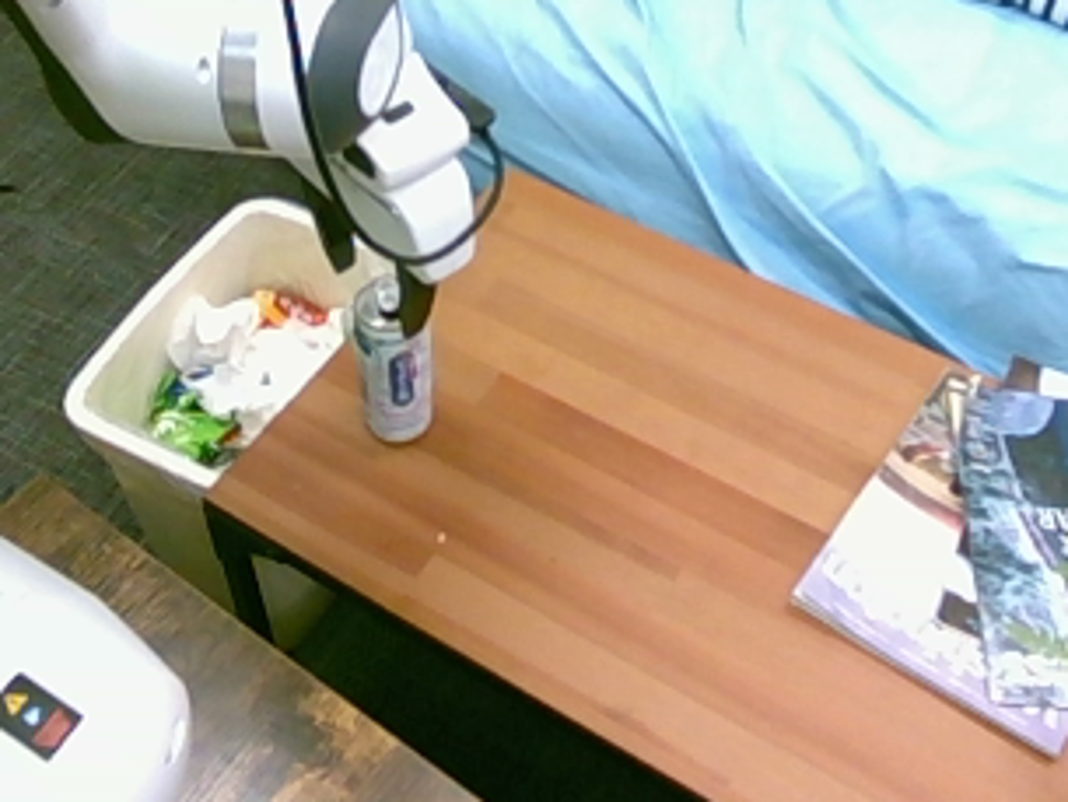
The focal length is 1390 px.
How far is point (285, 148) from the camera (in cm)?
73.0
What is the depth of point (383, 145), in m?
0.810
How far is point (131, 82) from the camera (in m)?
0.717
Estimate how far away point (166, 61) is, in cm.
71.1
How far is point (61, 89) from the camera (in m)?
0.724
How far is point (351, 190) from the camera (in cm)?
89.6
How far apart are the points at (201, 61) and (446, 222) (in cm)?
19.7
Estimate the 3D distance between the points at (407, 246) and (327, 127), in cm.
16.6
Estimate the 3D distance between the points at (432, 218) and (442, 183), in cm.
2.2
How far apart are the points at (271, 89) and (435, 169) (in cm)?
15.6
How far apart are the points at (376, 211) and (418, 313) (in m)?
0.101
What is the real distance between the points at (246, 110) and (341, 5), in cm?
7.2
